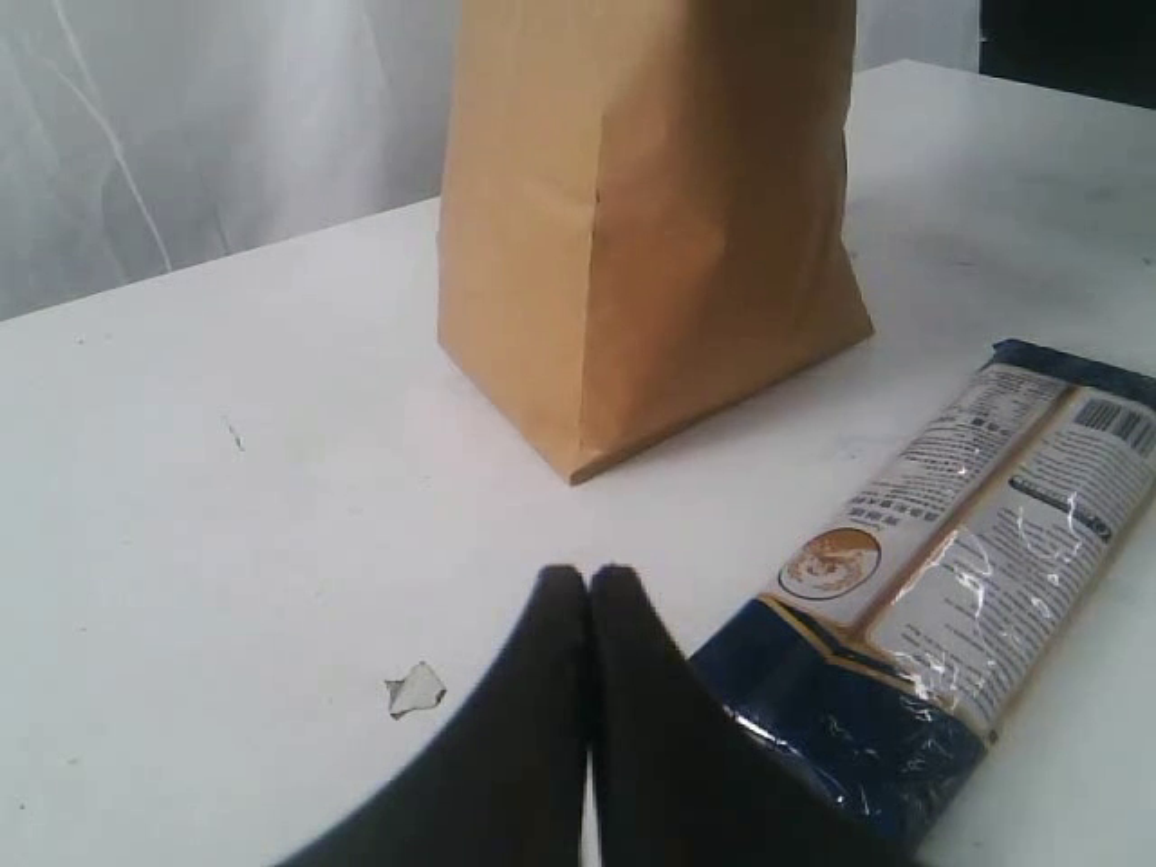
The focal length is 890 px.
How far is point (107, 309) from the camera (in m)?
0.636
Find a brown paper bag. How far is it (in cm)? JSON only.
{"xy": [651, 217], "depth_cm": 35.6}
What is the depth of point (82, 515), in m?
0.439
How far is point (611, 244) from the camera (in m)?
0.358
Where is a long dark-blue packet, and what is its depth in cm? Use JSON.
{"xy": [976, 562], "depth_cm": 32.0}
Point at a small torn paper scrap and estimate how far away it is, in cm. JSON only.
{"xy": [418, 687], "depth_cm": 33.2}
